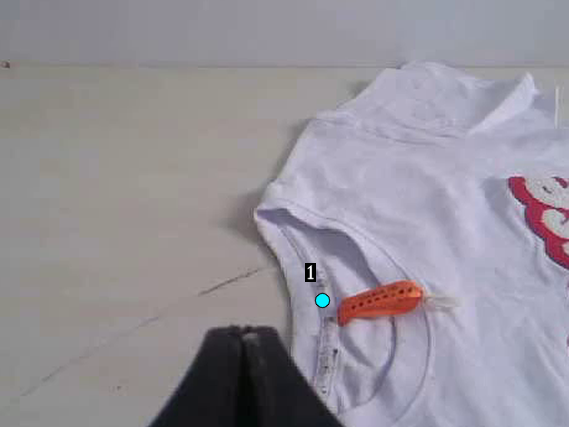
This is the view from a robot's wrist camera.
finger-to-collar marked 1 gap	26.4 centimetres
